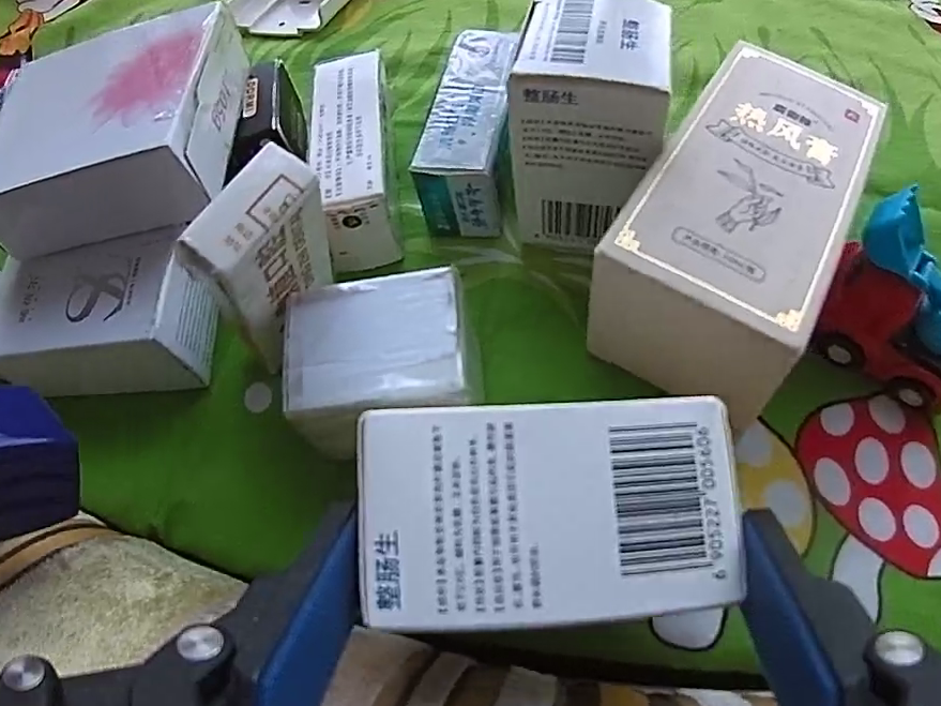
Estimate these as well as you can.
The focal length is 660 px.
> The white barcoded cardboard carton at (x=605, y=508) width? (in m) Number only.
0.04
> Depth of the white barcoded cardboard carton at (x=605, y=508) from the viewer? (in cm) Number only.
11
